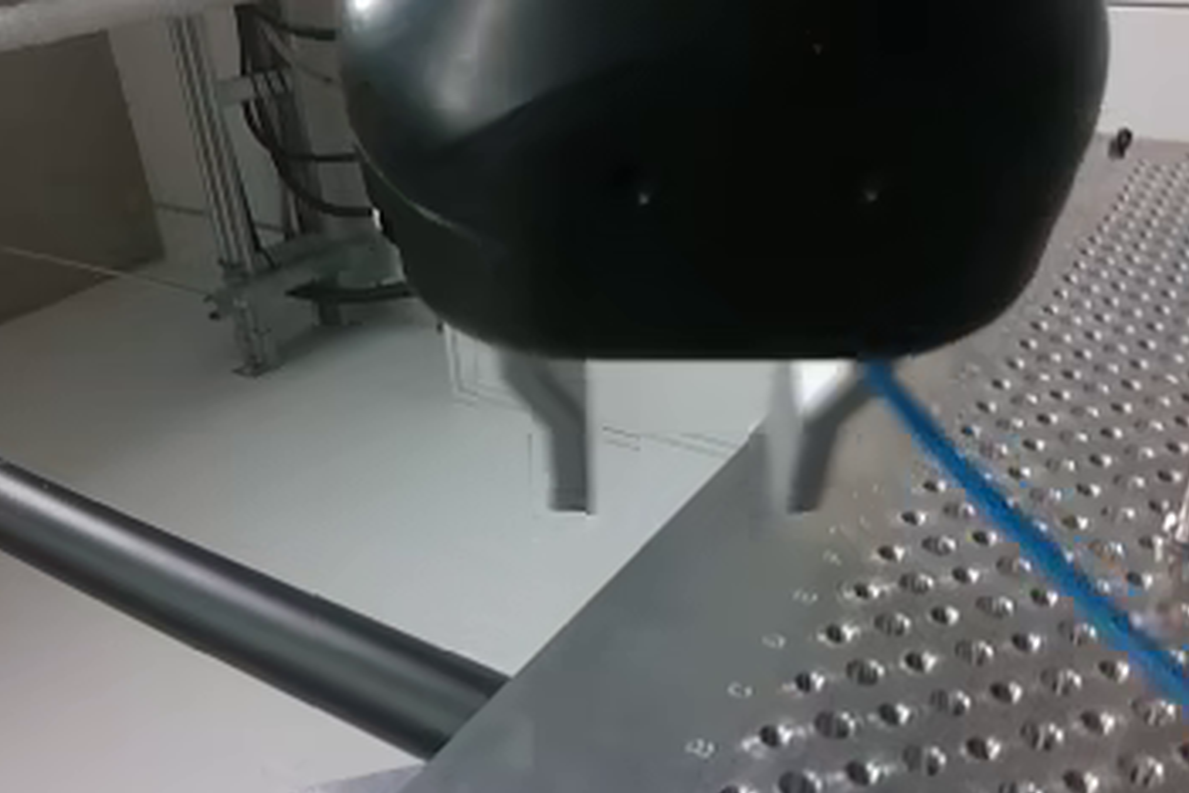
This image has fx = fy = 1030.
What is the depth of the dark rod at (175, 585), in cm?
32.8
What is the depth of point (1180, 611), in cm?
26.4
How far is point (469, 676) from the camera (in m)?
0.290
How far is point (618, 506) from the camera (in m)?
1.514
